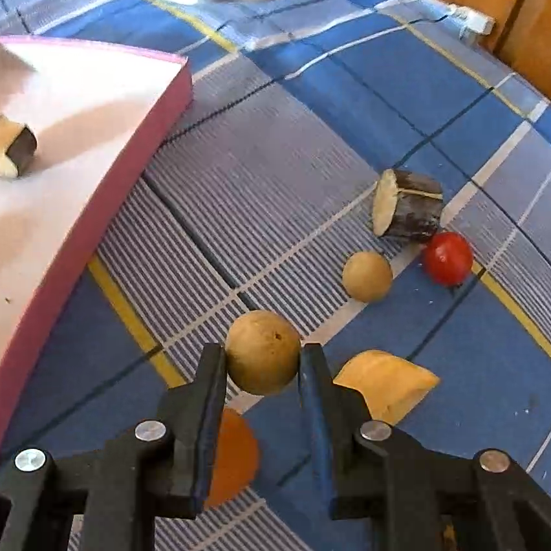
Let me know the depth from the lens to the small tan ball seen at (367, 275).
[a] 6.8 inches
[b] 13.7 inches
[a] 6.8 inches
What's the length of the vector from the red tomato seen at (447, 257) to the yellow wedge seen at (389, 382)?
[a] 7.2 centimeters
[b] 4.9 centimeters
[a] 7.2 centimeters
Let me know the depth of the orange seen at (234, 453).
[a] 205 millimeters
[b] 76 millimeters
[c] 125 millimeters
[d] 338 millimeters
[c] 125 millimeters
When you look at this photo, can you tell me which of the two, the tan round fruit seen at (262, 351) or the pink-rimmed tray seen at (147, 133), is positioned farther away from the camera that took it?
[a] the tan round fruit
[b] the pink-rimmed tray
[b] the pink-rimmed tray
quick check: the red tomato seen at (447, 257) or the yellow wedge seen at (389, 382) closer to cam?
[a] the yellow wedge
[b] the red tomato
[a] the yellow wedge
